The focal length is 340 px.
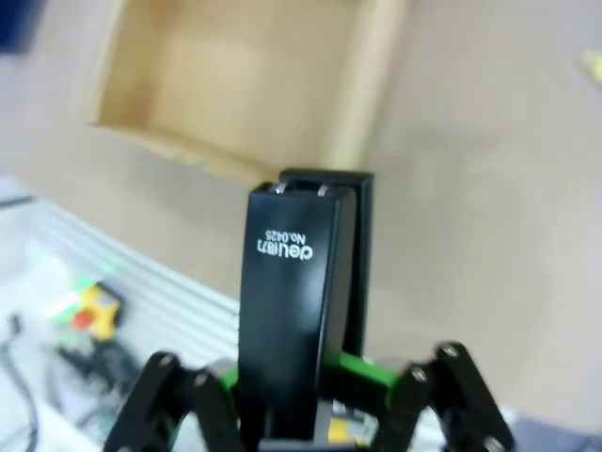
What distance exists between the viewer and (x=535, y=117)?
0.250 metres

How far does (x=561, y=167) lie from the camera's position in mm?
254

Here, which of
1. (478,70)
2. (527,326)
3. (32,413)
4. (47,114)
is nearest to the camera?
(478,70)

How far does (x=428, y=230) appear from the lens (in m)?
0.301

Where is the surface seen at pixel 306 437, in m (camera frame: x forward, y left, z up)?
(0.093, -0.002, -0.064)

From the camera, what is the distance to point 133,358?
615mm

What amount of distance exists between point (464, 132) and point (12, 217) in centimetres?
99.5

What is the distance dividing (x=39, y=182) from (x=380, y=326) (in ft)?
1.659

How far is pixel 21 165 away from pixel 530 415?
0.817 meters

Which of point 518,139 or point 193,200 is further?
point 193,200

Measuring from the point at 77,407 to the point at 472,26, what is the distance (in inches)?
47.28

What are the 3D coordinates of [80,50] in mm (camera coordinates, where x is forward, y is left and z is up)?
(335, 289, 239)

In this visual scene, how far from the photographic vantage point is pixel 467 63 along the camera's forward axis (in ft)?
0.833

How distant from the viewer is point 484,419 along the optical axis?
0.075m

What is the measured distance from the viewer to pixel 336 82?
28.7cm

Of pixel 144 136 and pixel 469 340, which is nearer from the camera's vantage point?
pixel 144 136

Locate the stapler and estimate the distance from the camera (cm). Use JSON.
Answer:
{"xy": [296, 283], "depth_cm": 9.2}

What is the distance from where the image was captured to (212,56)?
303 mm
